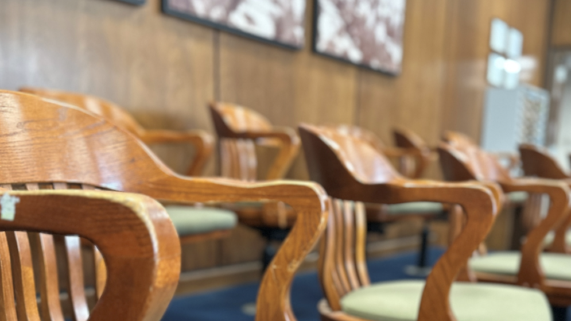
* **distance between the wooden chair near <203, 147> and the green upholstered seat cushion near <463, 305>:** 36.3 inches
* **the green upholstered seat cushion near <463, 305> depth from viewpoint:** 40.4 inches
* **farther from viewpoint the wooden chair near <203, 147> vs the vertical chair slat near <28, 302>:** The wooden chair
